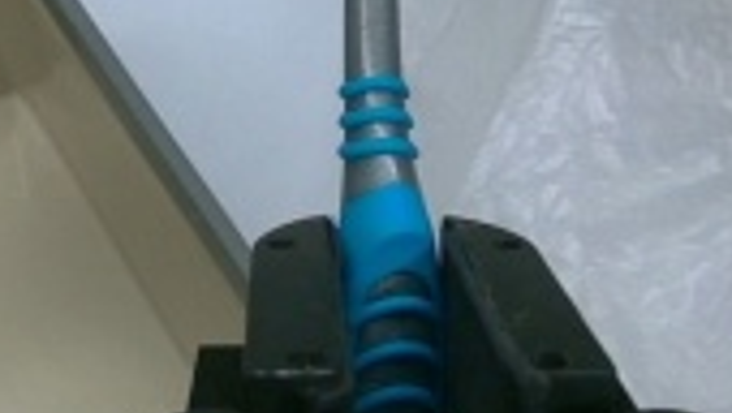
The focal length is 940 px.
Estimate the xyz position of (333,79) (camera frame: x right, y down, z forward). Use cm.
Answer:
(-1.1, -4.2, 31.1)

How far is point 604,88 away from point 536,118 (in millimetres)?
28

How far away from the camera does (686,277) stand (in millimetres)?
288

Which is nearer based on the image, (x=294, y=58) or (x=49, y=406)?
(x=49, y=406)

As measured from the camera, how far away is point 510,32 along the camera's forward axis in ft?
1.070

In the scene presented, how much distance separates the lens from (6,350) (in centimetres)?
25.1

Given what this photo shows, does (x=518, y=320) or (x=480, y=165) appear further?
(x=480, y=165)

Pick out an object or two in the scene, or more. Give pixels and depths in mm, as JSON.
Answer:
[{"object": "toothbrush", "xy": [385, 281], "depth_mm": 103}]

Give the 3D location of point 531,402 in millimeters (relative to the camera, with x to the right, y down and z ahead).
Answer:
(13, 16, 76)

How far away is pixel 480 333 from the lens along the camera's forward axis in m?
0.088

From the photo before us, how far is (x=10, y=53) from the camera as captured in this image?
0.906 ft

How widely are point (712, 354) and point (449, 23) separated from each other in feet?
0.450

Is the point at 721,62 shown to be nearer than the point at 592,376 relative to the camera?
No

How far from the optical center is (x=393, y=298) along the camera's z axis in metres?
0.101

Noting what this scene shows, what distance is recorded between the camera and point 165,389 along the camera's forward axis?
251 millimetres

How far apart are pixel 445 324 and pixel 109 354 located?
0.176m

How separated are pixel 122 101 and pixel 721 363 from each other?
0.186m

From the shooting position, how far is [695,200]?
0.987 ft
